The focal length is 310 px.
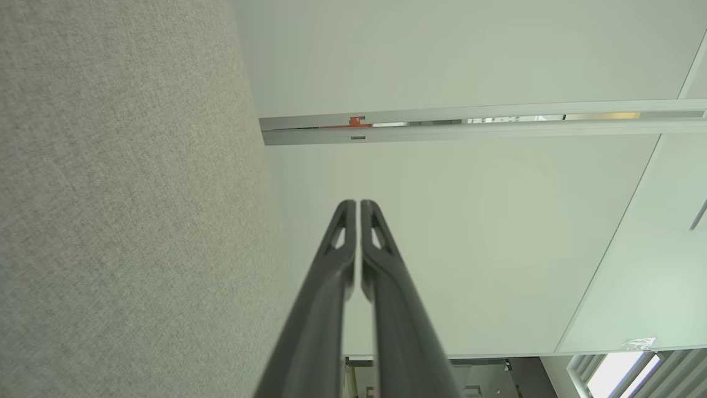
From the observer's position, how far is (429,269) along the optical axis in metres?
0.986

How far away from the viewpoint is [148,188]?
194 mm

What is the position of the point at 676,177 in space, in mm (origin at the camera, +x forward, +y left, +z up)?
(773, -853, 56)

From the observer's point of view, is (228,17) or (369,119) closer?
(228,17)

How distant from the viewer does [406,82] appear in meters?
0.673

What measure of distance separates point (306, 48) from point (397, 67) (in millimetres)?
200

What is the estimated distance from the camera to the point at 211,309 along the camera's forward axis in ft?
0.864

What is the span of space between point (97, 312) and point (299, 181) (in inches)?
26.90

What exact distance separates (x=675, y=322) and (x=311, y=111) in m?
1.440

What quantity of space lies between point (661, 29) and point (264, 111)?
86.6cm

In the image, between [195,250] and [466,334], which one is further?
[466,334]

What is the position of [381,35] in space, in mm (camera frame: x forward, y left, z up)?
(624, -60, 340)

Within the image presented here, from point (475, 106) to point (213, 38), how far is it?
58.8 cm

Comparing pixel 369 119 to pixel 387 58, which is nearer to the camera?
pixel 387 58

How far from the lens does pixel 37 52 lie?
12.7cm

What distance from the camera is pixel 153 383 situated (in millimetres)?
195

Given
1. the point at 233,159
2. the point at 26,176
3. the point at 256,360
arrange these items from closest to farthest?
the point at 26,176, the point at 233,159, the point at 256,360

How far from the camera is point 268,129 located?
2.476ft

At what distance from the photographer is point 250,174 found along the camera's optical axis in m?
0.355

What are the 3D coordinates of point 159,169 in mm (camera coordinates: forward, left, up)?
(204, 132, 20)

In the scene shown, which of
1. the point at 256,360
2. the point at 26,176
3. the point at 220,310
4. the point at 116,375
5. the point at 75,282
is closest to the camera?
the point at 26,176

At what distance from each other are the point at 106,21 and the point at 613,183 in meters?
1.034

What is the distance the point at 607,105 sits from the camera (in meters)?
0.676
